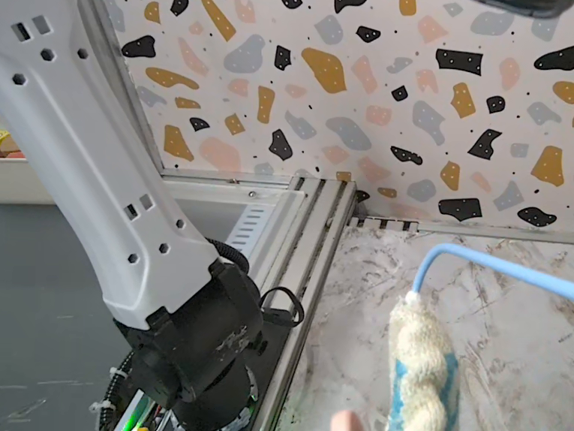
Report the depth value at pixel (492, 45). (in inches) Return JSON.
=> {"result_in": 20.0}
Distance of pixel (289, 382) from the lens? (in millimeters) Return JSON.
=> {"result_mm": 485}
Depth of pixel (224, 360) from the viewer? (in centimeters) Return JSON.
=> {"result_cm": 38.0}
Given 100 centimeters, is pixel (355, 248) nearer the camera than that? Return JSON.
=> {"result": true}
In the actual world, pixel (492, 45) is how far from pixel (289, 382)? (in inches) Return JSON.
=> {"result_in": 15.1}
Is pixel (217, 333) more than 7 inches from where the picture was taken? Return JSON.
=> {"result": true}
